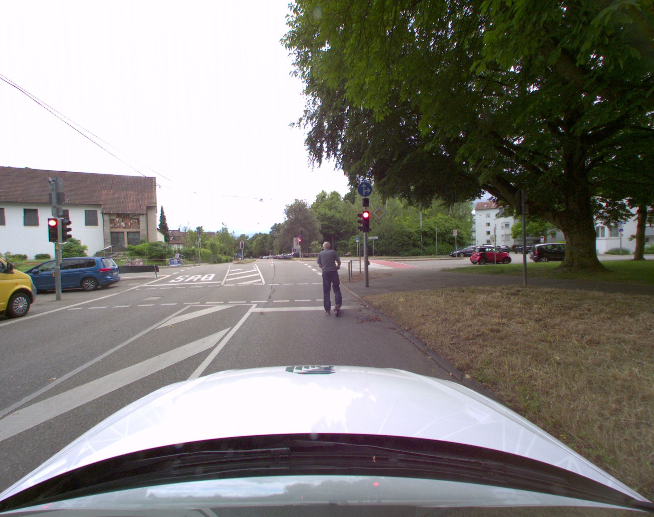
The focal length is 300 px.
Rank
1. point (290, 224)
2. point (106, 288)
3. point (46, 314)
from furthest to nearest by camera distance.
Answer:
point (290, 224), point (106, 288), point (46, 314)

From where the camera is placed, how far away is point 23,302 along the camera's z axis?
298 inches

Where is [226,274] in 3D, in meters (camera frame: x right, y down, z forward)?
(-7.07, 1.08, 20.23)

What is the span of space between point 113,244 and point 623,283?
49.6m

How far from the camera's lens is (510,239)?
68530mm

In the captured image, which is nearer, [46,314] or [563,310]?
[563,310]

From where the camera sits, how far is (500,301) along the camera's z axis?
650 cm

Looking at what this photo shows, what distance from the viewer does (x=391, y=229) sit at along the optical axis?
42.7 meters

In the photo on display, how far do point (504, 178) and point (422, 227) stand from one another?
2966 cm

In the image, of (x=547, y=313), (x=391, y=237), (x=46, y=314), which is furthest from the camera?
(x=391, y=237)

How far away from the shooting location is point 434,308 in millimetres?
6296

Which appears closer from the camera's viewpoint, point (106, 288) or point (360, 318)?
point (360, 318)

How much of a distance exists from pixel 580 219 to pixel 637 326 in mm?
10293

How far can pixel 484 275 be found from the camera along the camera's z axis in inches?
561

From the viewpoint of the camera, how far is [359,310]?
788cm

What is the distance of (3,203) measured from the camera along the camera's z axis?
3460 centimetres

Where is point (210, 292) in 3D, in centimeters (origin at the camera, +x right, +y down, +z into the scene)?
(-463, 133, 1139)

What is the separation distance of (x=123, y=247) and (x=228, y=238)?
89.9 feet

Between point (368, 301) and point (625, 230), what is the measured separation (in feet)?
138

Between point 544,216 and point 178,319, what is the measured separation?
14.5 meters

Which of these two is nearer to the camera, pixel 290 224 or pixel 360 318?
pixel 360 318

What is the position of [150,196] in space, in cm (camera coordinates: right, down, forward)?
(-2778, -960, 4438)

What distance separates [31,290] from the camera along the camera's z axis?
7846 millimetres
